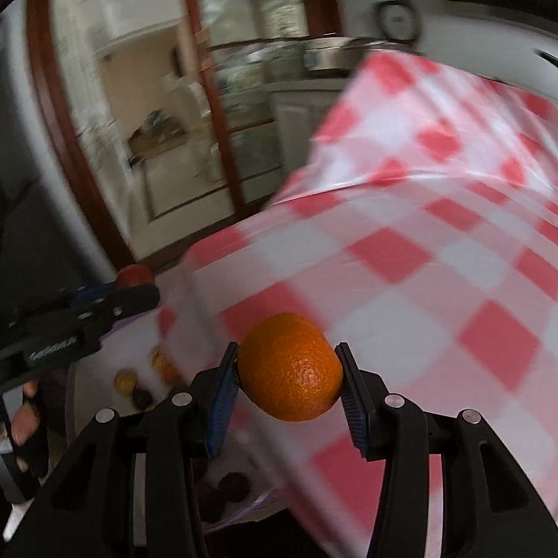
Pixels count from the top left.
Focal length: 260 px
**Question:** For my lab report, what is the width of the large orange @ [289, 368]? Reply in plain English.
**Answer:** The true width of the large orange @ [289, 368] is 36 millimeters.

